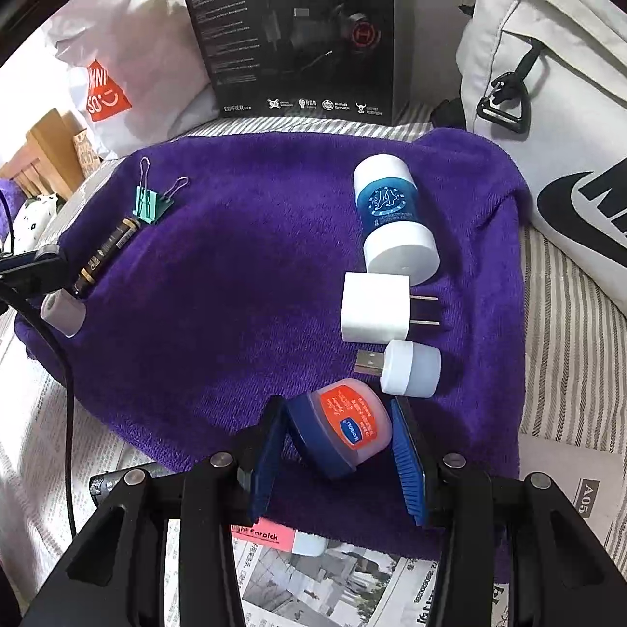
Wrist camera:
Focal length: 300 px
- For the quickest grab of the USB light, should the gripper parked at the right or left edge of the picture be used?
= right
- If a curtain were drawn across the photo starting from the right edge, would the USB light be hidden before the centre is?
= yes
